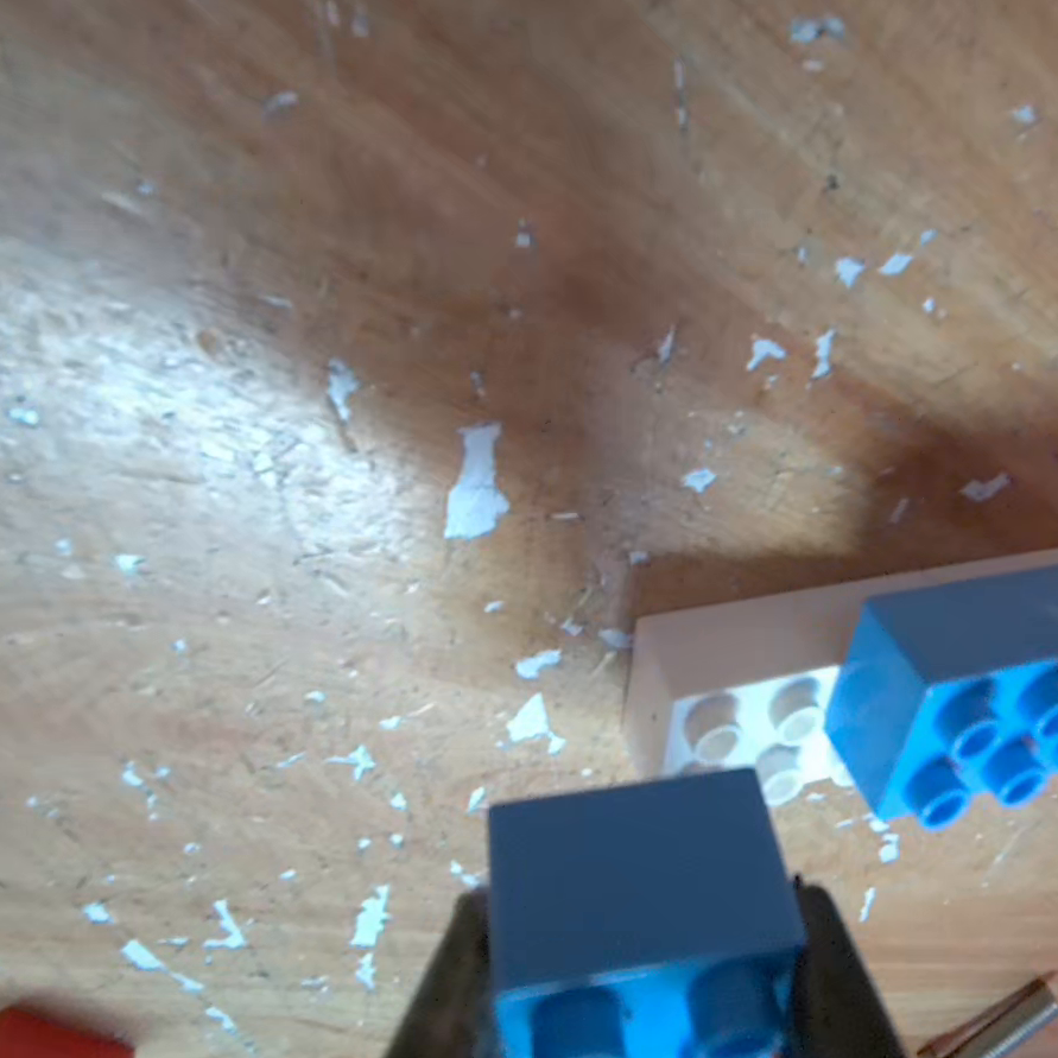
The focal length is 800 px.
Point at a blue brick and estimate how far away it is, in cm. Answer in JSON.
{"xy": [1011, 678], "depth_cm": 12.5}
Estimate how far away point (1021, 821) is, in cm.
24.9
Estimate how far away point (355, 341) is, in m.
0.103
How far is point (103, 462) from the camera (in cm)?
10.1
